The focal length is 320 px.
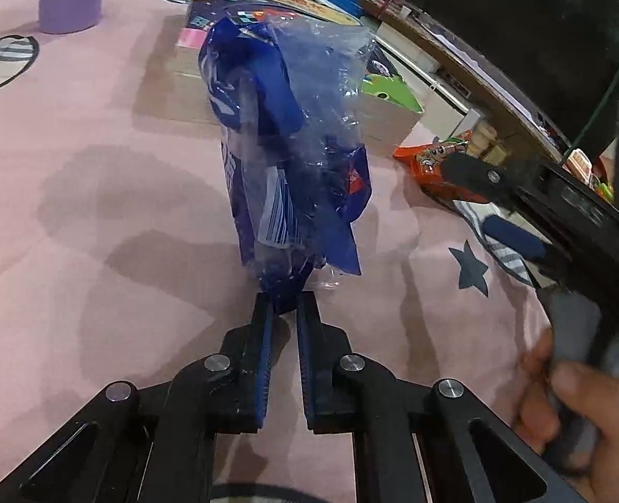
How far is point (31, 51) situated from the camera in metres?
0.136

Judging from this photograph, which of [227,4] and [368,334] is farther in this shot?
[227,4]

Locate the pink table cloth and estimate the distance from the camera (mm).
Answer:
(35, 190), 103 mm

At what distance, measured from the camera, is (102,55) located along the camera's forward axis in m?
0.165

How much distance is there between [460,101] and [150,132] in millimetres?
1239

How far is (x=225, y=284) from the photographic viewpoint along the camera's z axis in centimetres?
12.6

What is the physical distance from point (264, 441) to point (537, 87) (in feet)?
4.697

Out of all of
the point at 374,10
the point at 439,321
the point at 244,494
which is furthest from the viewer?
the point at 374,10

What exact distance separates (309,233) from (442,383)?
0.058m

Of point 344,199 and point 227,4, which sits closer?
point 344,199

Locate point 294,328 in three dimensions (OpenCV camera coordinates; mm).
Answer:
(-6, 31, 129)

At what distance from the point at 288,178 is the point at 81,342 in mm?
89

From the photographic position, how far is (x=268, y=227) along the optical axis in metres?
0.096

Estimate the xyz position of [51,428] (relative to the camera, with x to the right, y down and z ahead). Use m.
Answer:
(-0.081, 0.061, 0.068)

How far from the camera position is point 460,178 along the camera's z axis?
154mm

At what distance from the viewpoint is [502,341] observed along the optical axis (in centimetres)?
17.9

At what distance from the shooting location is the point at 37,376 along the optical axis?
0.073 metres

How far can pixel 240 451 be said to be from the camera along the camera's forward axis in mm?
95
